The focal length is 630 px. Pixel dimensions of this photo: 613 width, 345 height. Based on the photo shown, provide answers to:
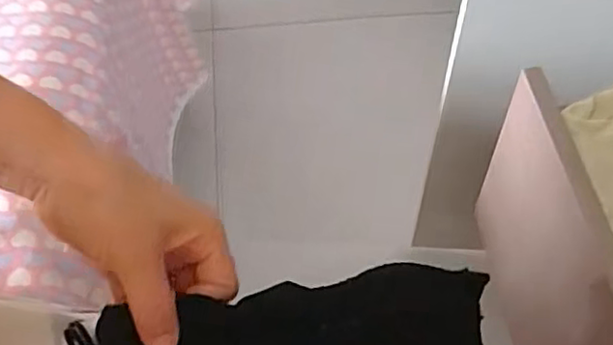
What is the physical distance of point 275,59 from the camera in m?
1.282

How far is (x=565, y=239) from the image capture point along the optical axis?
0.511 m

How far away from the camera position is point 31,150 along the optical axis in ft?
1.011

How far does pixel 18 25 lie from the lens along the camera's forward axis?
0.629m

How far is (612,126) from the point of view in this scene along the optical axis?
1.640ft

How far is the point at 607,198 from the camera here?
0.477m

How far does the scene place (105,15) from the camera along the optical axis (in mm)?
667

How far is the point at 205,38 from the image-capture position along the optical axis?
1.246m
